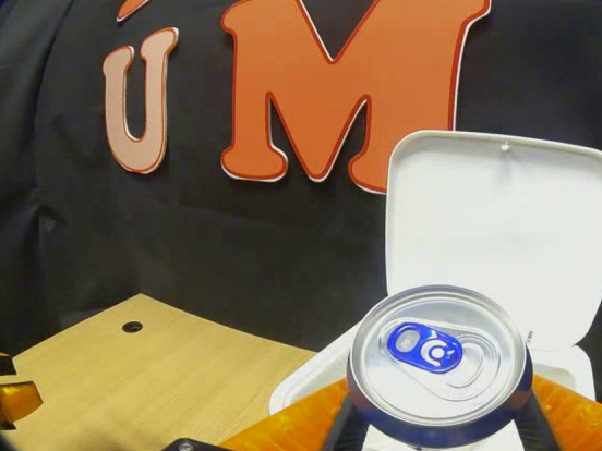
[request] please estimate depth for the bench seen at 170,382
a: 26.6cm
b: 243.7cm
c: 116.5cm
d: 55.7cm
[reply] d: 55.7cm
[request] Report the depth value at pixel 259,144.
a: 209.9cm
b: 47.1cm
c: 22.3cm
d: 99.4cm
[reply] b: 47.1cm
[request] Camera-wise, pixel 556,442 or pixel 542,301, which is closer?
a: pixel 542,301
b: pixel 556,442
[reply] b: pixel 556,442
[request] Determine whether pixel 445,332 or pixel 225,153 is closer to the camera.
a: pixel 445,332
b: pixel 225,153
[reply] a: pixel 445,332
[request] Is pixel 460,216 less than 50cm from the camera?
a: Yes
b: No
[reply] a: Yes
[request] Can you tell how far pixel 473,143 is from the camera?
a: 47.1cm
b: 22.6cm
c: 98.0cm
[reply] b: 22.6cm
